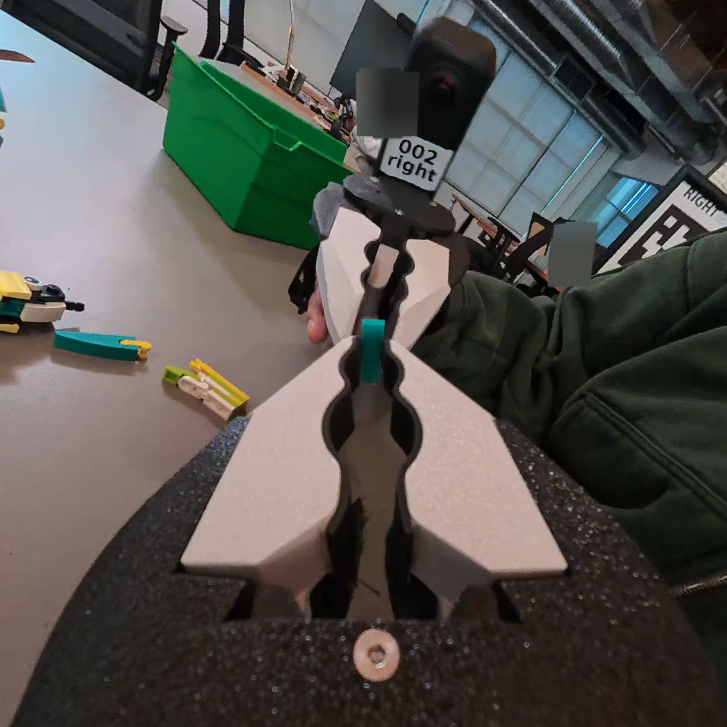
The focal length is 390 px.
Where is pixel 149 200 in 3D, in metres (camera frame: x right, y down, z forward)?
(-0.189, -0.143, 0.359)

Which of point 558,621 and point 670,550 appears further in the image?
point 670,550

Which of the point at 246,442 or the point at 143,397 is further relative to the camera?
the point at 143,397

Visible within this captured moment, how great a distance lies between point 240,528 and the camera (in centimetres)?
6.8

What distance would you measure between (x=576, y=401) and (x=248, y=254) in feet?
1.035

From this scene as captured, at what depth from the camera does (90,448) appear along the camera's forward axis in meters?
0.156

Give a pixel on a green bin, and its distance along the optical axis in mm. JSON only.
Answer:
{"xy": [249, 153], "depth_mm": 372}

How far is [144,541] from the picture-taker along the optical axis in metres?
0.066

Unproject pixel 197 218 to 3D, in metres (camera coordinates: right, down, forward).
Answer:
(-0.159, -0.137, 0.387)

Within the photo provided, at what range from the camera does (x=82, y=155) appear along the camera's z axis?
1.174 feet

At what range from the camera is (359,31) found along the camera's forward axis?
4.705 m

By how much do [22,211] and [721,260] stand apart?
1.569 ft

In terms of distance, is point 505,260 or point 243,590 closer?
point 243,590

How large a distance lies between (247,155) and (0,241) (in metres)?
0.217

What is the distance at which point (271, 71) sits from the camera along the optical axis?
2792 mm

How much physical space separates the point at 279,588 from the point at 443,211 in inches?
9.60

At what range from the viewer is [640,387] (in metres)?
0.270

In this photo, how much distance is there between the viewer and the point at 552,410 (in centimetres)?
34.3
